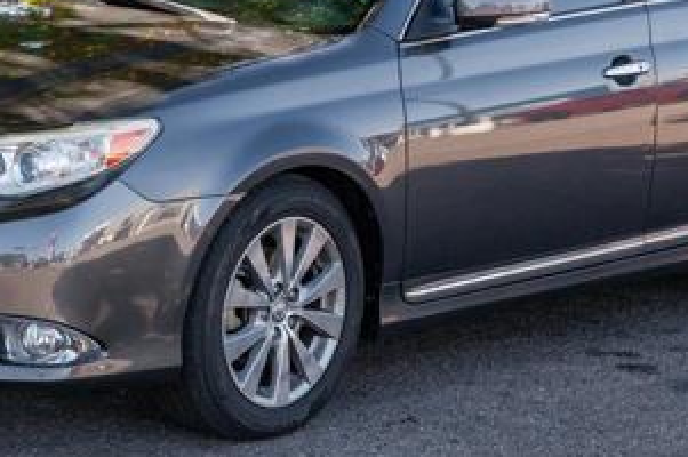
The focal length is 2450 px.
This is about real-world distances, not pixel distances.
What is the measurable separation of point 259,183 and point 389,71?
0.64 m

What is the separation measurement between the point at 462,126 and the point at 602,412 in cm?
93

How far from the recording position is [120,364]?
20.9 feet

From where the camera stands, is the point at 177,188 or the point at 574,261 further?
the point at 574,261

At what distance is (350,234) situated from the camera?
688 cm

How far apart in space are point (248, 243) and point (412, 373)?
121 centimetres

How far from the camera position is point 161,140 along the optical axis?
6.38m

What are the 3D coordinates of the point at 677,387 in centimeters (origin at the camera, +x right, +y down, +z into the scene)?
(102, 49, 757)

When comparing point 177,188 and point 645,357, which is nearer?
point 177,188

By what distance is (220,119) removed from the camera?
650cm

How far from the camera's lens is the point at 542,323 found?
8379 mm

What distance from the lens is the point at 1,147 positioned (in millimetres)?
6252

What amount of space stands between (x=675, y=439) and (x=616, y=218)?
103 centimetres

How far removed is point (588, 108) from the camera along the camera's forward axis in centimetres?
757

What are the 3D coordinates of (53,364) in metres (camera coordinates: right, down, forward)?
(-0.75, 0.35, 6.33)

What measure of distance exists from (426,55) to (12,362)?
5.23 feet

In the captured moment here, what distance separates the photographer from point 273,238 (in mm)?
6707

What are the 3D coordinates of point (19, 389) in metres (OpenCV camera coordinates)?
(-0.84, 0.42, 6.36)

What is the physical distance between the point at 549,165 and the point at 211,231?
141cm

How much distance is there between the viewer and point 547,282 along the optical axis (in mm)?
7620

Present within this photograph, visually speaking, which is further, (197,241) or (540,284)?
(540,284)
